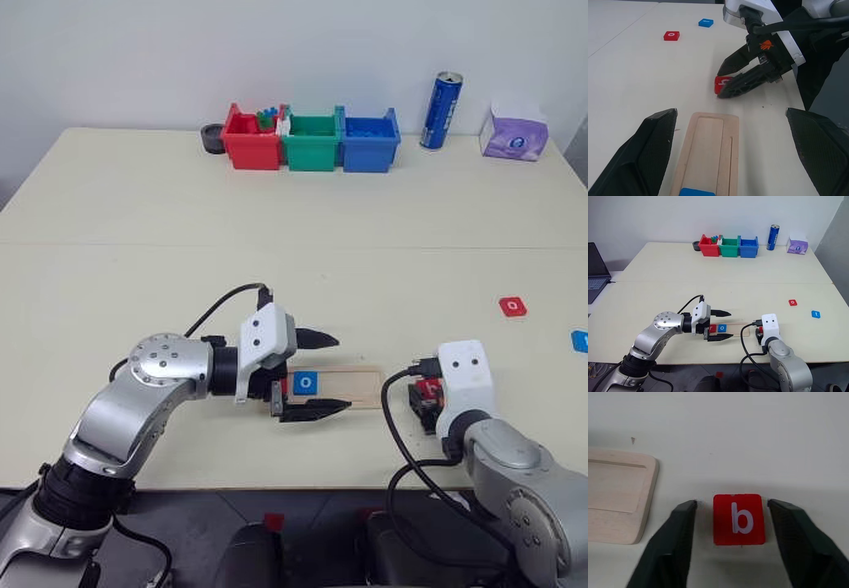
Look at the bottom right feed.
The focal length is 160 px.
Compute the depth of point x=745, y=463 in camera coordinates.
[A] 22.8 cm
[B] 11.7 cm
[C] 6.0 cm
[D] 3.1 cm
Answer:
B
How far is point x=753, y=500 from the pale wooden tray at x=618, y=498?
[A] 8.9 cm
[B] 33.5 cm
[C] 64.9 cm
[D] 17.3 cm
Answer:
A
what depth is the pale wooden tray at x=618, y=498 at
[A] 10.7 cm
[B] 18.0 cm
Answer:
A
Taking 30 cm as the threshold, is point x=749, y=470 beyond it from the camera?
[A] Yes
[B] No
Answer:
B
